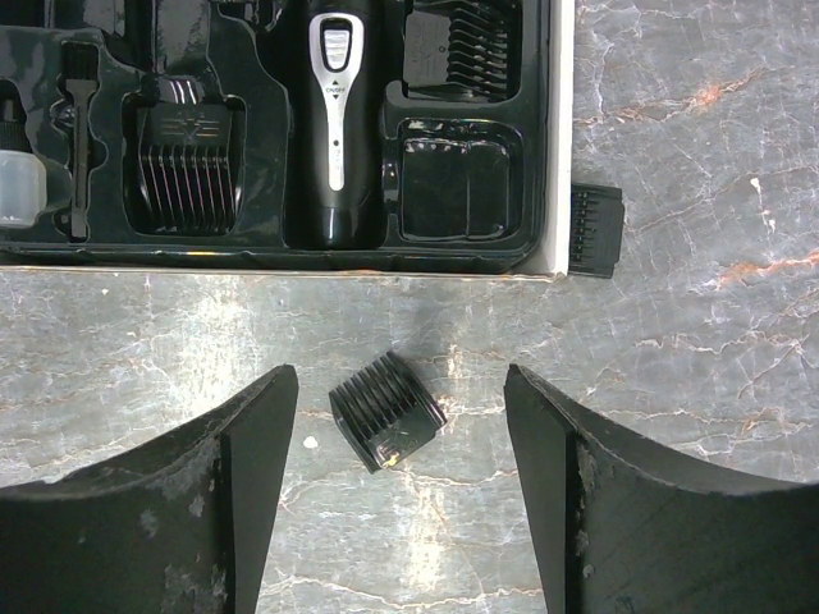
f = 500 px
### Give your best guess for how wide the squarish black comb attachment is. Measure in mm.
50 mm

### Estimate the distance that separates the small brush located at column 79, row 141 and the squarish black comb attachment located at column 388, row 426. Measure in mm.
193 mm

### Give the depth of the small brush relative to the camera. Measure in mm.
213 mm

### What distance separates the squarish black comb attachment from the camera? Measure in mm.
261 mm

